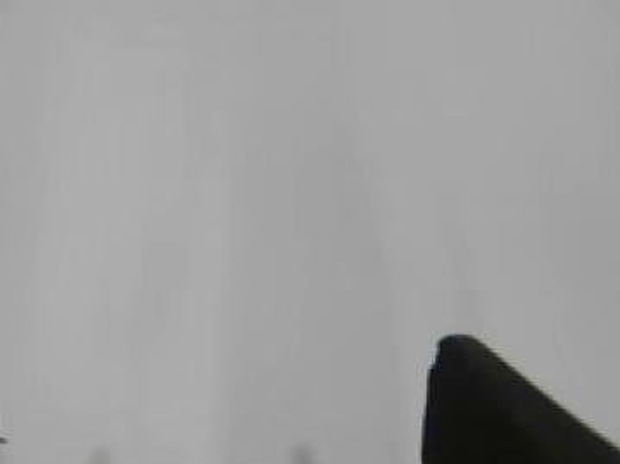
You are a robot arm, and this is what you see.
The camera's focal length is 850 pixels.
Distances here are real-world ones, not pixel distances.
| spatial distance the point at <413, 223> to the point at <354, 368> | 0.065 m |
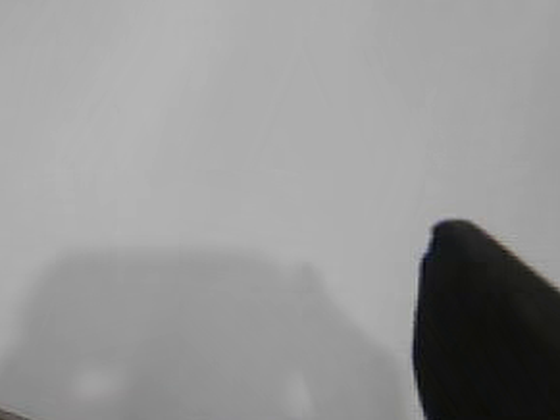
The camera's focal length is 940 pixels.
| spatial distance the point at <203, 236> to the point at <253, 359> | 0.042 m |
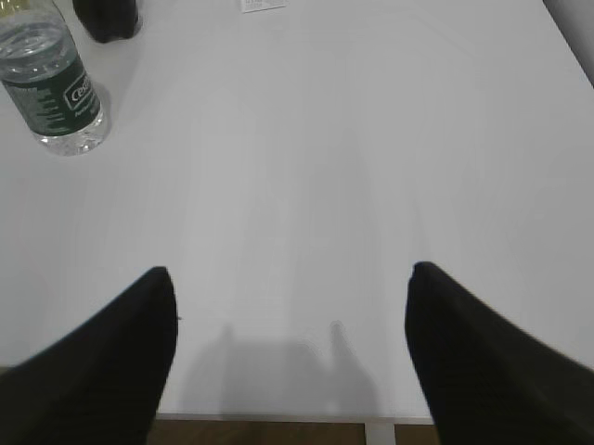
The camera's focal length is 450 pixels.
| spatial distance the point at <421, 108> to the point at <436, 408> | 0.306 m |
